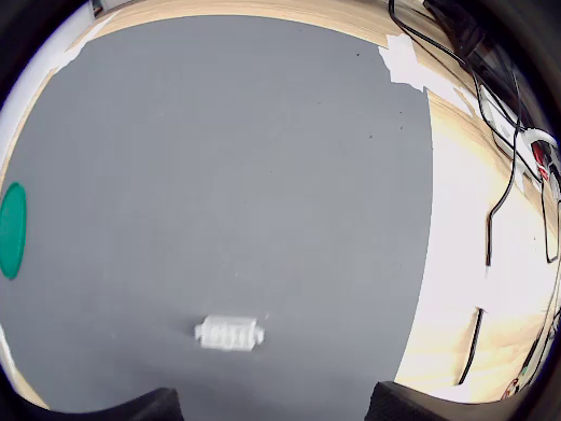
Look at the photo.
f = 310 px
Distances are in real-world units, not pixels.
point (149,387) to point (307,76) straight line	213 mm.
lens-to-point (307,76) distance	177 mm.
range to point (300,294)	147 mm.
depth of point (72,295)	136 mm.
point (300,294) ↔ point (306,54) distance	157 mm.
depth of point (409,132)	174 mm.
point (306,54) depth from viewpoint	182 mm.
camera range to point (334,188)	160 mm.
